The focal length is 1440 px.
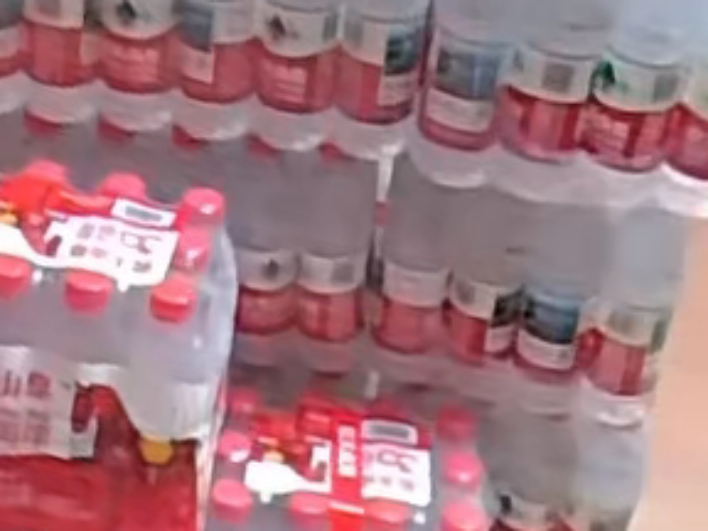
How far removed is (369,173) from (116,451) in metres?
0.305

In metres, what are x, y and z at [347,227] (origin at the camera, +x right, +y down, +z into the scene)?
(-0.005, -0.032, 1.195)

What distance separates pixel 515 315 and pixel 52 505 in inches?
16.15

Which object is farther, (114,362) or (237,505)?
(237,505)

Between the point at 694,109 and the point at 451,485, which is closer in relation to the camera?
the point at 694,109

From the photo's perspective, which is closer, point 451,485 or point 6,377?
point 6,377

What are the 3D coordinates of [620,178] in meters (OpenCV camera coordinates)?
(0.197, -0.066, 1.093)

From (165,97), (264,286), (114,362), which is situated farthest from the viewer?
(264,286)

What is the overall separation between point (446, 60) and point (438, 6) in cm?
4.1

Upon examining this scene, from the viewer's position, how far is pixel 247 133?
1138 millimetres

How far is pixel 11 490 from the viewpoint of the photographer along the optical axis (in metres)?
1.054

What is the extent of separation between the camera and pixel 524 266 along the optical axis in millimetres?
1217

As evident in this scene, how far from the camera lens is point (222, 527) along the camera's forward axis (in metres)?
1.130

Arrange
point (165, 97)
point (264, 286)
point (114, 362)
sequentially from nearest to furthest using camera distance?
1. point (114, 362)
2. point (165, 97)
3. point (264, 286)

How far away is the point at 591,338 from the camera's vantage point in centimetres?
120.1

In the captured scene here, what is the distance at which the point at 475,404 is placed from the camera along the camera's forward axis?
49.42 inches

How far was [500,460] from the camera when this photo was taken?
1303mm

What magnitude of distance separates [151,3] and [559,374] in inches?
18.34

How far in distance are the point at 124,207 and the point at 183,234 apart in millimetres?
54

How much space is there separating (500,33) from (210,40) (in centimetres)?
21.5

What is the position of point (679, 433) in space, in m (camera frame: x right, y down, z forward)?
(0.448, 0.232, 2.067)

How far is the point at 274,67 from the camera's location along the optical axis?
3.565ft

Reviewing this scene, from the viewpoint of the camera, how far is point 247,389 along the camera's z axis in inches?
48.72
